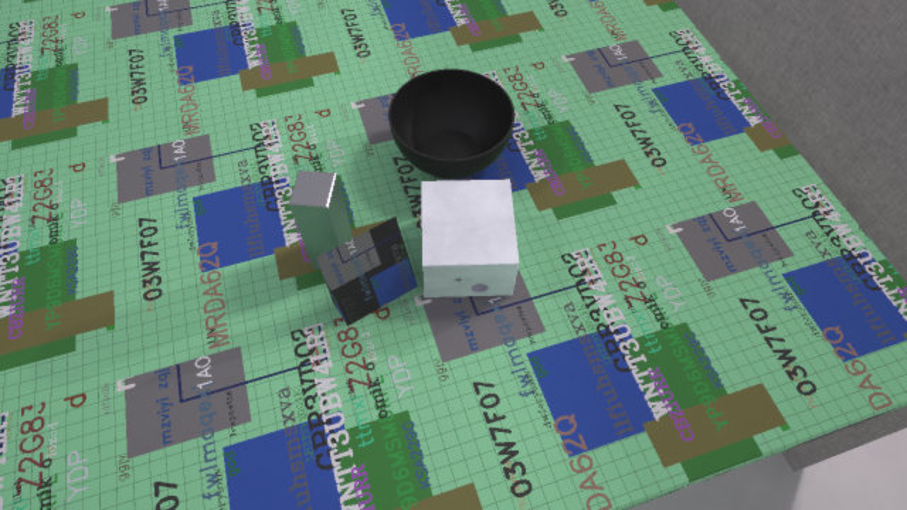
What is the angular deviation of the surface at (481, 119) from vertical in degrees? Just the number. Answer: 37
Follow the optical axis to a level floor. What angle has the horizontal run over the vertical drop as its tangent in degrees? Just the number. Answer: 31
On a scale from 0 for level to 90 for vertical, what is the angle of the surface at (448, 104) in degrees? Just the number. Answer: 58
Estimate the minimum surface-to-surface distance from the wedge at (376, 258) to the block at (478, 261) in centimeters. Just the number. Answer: 0.5
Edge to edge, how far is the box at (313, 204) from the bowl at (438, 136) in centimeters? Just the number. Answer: 6.6
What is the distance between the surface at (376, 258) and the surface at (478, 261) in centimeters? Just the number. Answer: 6.9
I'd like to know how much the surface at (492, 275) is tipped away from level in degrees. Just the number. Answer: 90
